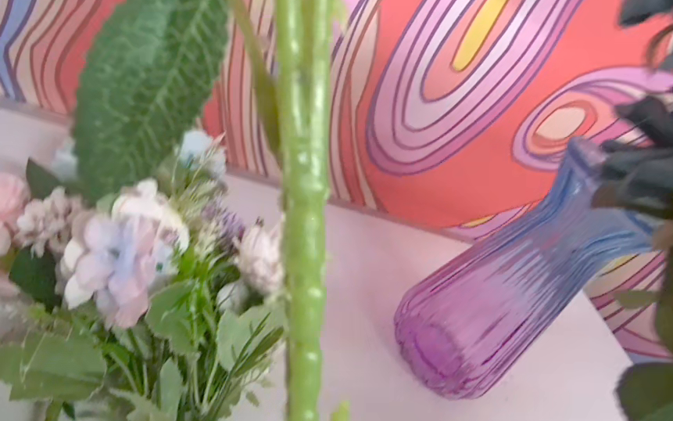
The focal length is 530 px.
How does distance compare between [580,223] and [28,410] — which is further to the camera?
[580,223]

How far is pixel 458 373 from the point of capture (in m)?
0.464

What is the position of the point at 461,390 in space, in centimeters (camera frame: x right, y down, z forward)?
(10.8, 14.8, 47.7)

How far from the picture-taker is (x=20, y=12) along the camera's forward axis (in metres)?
0.395

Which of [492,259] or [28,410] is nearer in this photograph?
[28,410]

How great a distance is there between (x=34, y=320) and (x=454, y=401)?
359mm

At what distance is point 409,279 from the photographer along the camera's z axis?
58.0 cm

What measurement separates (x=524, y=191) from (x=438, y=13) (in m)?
0.320

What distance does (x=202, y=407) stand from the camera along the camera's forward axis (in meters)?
0.274

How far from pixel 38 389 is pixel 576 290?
1.243 feet

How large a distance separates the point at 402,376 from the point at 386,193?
25.2 centimetres

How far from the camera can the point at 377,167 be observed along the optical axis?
635mm

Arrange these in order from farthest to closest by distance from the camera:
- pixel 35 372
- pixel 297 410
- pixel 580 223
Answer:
pixel 580 223, pixel 35 372, pixel 297 410

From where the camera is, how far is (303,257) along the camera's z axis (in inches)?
2.85

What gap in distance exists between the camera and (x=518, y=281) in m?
0.427

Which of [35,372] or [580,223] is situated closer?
[35,372]

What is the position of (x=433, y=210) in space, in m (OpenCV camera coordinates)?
(0.127, 0.000, 0.719)

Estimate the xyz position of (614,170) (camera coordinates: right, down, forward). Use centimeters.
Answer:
(11.2, -1.5, 22.4)

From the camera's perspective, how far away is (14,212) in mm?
287

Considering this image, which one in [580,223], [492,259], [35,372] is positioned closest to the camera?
[35,372]

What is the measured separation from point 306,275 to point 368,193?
0.588 meters

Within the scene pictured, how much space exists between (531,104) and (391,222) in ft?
0.691

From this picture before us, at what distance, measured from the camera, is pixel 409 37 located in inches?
20.92
